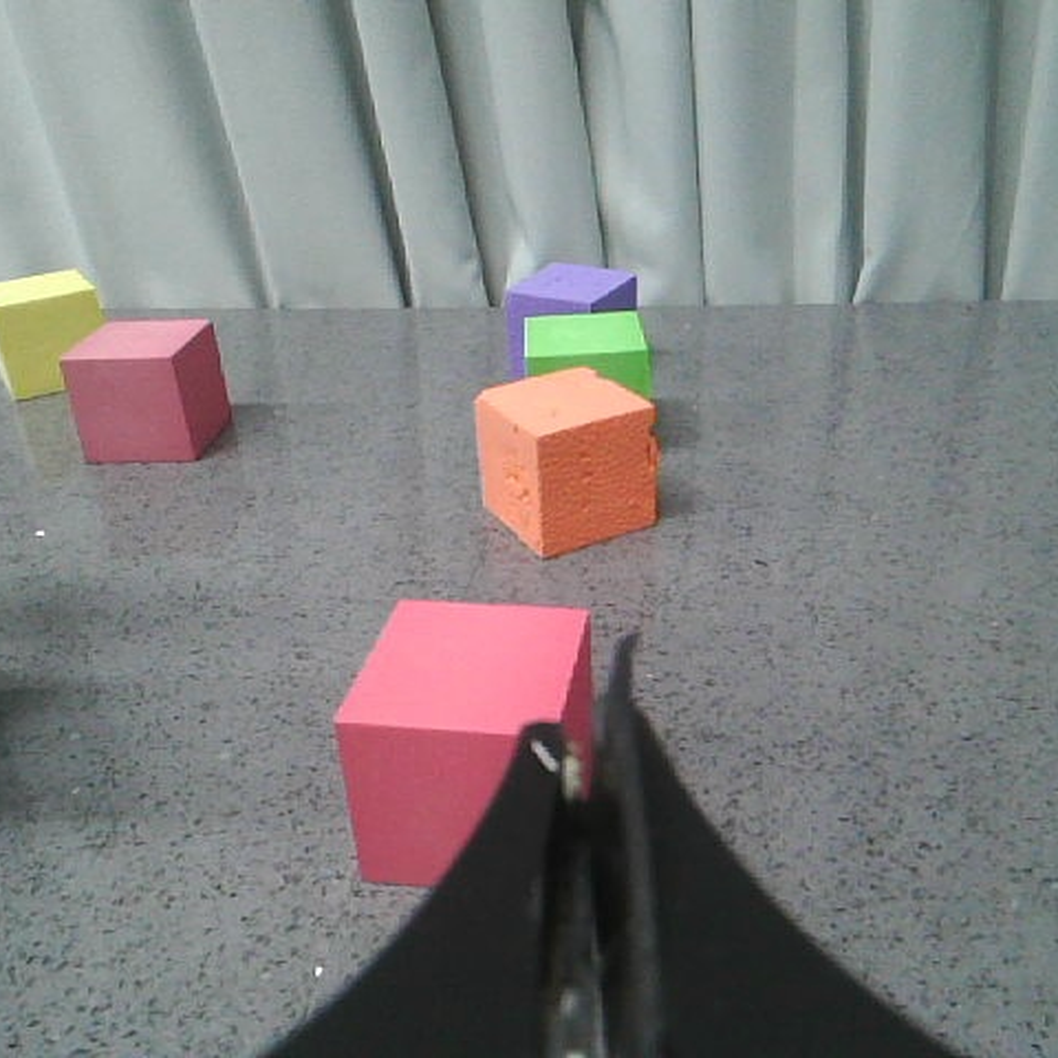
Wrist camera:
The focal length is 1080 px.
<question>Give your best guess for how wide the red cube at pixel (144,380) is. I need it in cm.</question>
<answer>8.0 centimeters</answer>
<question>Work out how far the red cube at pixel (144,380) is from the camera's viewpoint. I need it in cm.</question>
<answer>56.6 centimeters</answer>
